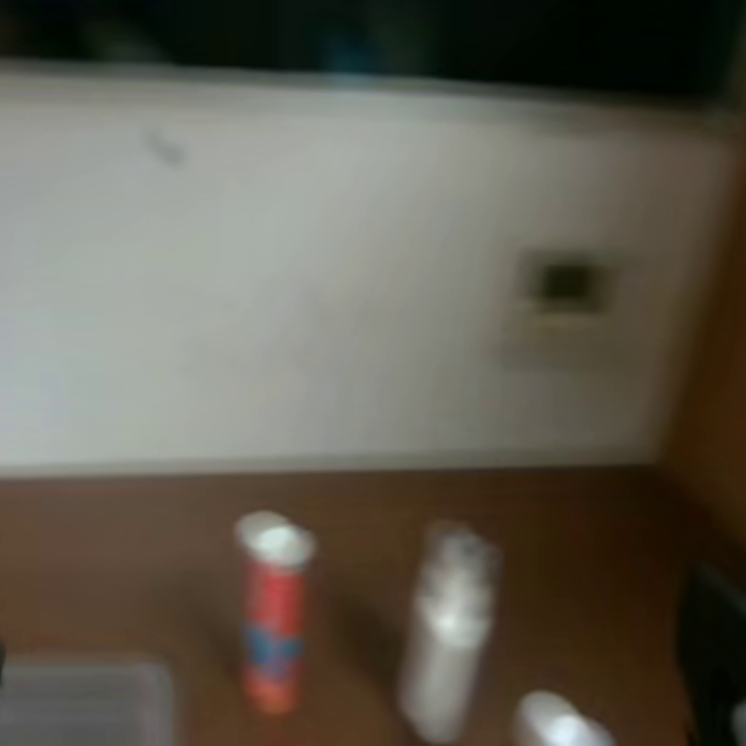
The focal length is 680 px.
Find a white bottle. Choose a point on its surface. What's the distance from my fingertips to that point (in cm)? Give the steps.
Where the fingertips would meet: at (297, 617), depth ≈ 9.5 cm
White bottle: at (454, 591), depth ≈ 40.8 cm
Forward = object depth - fingertip depth = 40.8 - 9.5 = 31.3 cm
Right of the fingertips ≈ 9.5 cm
Down from the fingertips ≈ 9.9 cm
Total distance = sqrt(forward^2 + right^2 + down^2) = sqrt(31.3^2 + 9.5^2 + 9.9^2) = 34.2 cm
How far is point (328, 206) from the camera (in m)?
0.624
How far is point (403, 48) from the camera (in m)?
0.570
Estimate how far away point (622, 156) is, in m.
0.633
